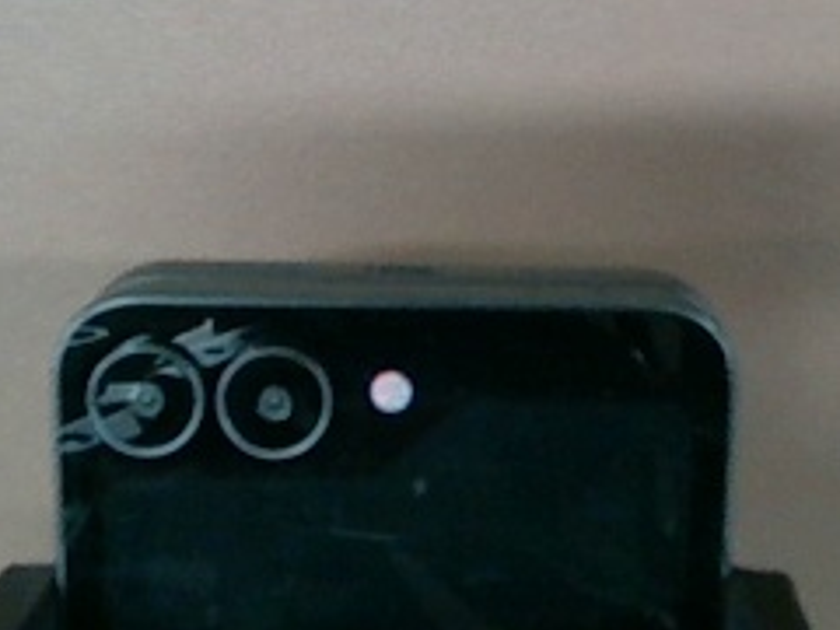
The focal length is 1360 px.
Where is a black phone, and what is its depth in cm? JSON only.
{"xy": [397, 516], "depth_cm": 14.4}
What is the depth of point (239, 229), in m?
0.200
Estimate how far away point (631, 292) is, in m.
0.147
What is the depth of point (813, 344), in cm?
20.5
